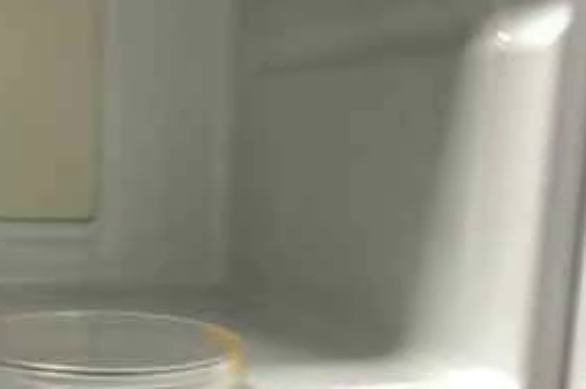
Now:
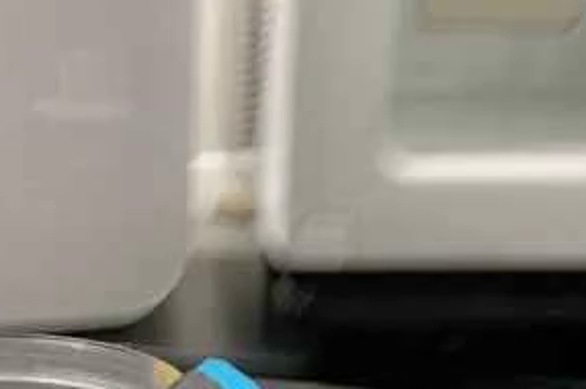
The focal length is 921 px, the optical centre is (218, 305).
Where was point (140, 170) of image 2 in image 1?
out of view
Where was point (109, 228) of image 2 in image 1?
out of view
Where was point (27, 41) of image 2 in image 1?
out of view
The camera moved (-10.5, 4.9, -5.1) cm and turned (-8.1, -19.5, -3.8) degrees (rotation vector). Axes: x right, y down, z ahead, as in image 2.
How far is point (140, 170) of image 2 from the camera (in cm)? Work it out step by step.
In image 1: out of view, so can't triangulate
Depth: about 35.0 cm
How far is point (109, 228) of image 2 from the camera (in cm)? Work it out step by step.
In image 1: out of view, so can't triangulate
Depth: about 35.6 cm
